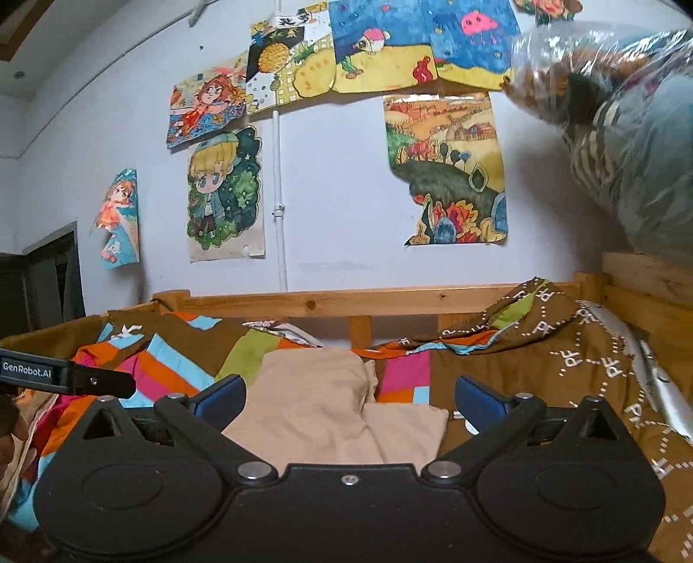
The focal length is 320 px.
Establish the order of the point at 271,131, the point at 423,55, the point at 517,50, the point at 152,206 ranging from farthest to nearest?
1. the point at 152,206
2. the point at 271,131
3. the point at 423,55
4. the point at 517,50

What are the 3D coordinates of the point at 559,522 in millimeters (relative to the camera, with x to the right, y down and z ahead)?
(34, 37, 35)

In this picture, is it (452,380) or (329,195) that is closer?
(452,380)

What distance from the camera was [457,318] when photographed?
0.644 meters

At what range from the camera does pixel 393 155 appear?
68.5 centimetres

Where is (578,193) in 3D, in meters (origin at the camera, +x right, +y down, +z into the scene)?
(0.530, -0.248, 0.589)

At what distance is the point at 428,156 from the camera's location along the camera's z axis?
66.6 centimetres

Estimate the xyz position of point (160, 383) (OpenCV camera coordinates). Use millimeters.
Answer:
(-346, 151, 499)

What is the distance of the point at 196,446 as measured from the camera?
62 mm

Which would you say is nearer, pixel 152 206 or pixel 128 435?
pixel 128 435

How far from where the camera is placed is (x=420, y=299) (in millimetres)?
658

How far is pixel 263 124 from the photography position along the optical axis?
745mm

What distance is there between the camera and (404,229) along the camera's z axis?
713mm

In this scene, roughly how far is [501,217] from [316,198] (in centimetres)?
43.3

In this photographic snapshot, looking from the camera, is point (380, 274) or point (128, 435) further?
point (380, 274)

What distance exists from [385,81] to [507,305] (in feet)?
1.920

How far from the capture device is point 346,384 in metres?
0.452

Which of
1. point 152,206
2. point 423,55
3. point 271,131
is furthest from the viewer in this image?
point 152,206

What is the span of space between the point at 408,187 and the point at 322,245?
0.245m

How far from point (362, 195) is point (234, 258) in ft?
1.232

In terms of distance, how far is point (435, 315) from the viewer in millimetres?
670

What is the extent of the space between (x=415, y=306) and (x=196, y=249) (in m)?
0.626

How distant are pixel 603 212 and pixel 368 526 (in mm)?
836
